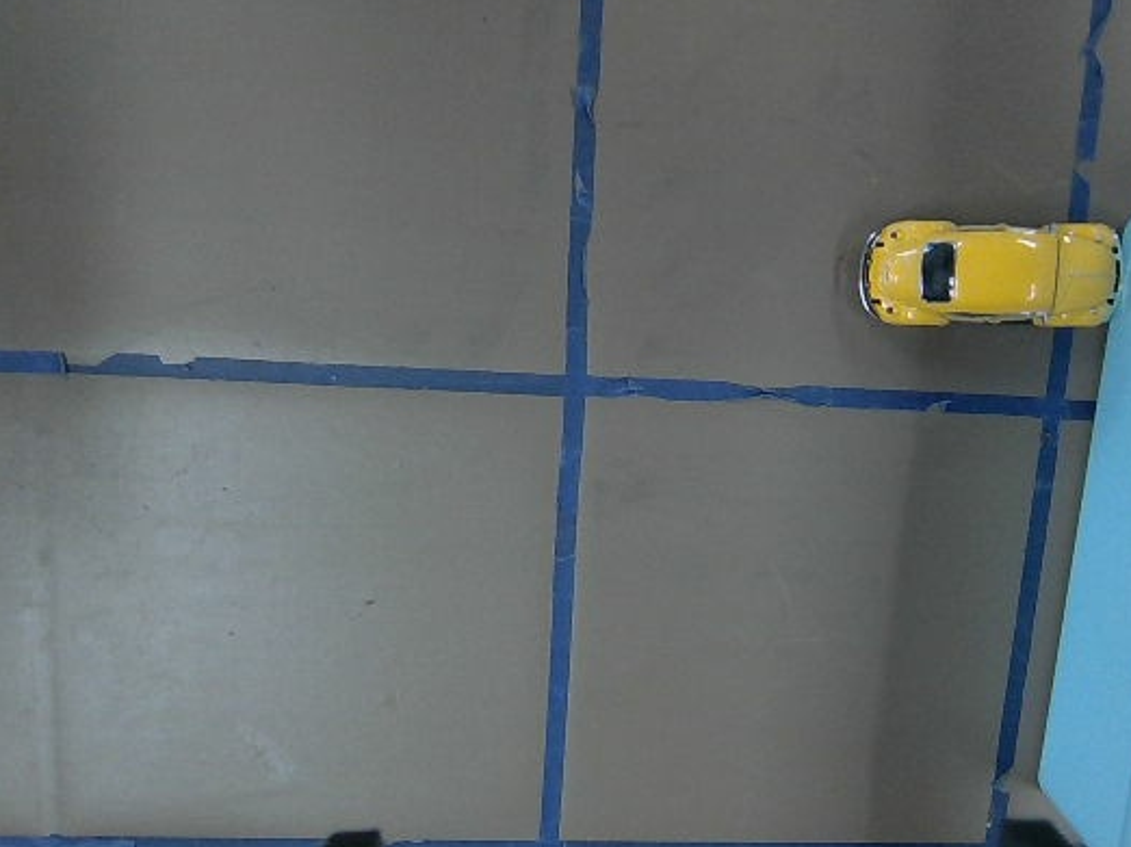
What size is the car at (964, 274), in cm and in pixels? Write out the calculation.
Real span ≈ 11.7 cm
Opposite edges: (861, 274), (1119, 274)
Span in the image = 1119 − 861 = 258 px
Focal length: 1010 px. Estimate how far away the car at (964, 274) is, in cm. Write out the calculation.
Depth = focal length × real span / span in the image = 1010 × 11.7 / 258 = 45.8 cm
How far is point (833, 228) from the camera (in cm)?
47.7
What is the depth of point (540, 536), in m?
0.49
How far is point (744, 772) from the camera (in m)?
0.52
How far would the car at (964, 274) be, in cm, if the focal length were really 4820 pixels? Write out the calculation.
Depth = focal length × real span / span in the image = 4820 × 11.7 / 258 = 218.6 cm
